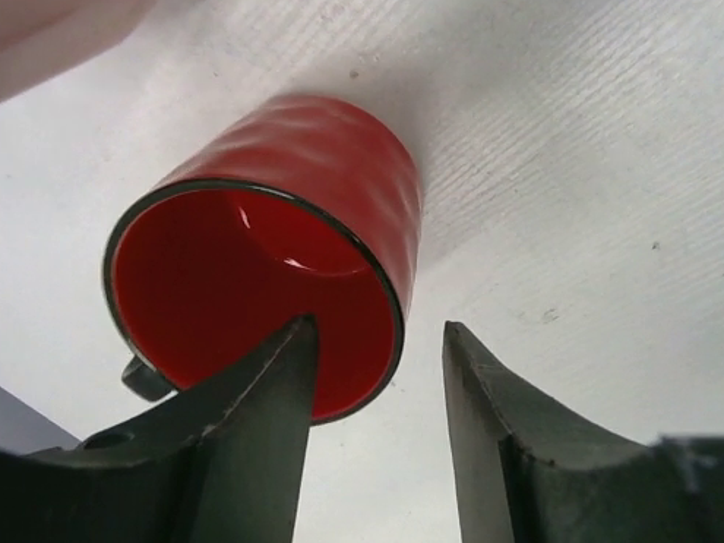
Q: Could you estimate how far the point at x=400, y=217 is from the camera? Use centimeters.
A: 17.6 cm.
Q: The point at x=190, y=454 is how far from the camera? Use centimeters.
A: 6.9 cm.
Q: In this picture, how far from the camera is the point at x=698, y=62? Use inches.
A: 7.1 in.
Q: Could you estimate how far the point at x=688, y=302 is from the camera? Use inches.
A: 9.0 in.
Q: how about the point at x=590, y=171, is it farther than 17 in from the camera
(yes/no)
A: No.
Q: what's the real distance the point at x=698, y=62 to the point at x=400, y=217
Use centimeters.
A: 11.1 cm.
